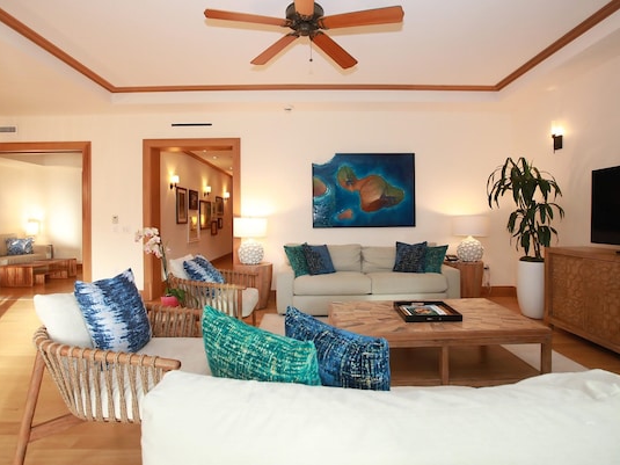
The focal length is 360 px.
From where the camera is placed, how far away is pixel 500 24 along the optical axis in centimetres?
314

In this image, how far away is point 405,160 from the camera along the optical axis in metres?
5.16

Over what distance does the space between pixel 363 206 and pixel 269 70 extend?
221 centimetres

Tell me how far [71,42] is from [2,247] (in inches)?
229

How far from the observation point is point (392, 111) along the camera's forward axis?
5147mm

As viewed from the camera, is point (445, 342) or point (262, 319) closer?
point (445, 342)

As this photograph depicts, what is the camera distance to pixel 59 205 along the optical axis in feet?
28.5

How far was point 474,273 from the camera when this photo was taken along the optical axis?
4558 millimetres

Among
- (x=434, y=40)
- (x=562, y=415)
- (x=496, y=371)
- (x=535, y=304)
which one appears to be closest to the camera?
(x=562, y=415)

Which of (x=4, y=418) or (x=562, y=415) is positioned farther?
(x=4, y=418)

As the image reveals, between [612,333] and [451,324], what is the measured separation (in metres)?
1.52

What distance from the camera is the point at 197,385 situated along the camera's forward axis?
2.54 ft

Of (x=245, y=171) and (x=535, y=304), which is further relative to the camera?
(x=245, y=171)

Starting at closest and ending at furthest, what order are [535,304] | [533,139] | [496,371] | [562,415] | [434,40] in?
1. [562,415]
2. [496,371]
3. [434,40]
4. [535,304]
5. [533,139]

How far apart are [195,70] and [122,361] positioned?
353 centimetres

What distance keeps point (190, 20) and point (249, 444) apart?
133 inches

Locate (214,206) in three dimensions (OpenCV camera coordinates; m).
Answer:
(-2.66, -0.71, 10.09)

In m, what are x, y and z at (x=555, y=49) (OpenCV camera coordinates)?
(2.47, -1.84, 3.58)

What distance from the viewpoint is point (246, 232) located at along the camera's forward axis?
188 inches

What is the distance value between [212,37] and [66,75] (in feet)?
5.85

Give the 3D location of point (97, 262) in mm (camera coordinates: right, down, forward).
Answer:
(-3058, 435, 5224)

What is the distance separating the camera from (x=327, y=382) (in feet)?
3.45

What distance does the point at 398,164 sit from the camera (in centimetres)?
516
